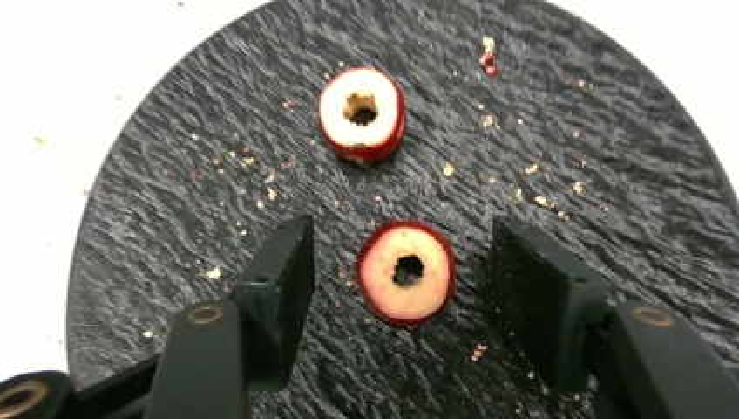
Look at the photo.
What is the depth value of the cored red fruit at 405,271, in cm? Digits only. 11.3
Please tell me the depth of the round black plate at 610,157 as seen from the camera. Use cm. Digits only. 11.6
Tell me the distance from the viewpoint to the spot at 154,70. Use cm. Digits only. 17.1
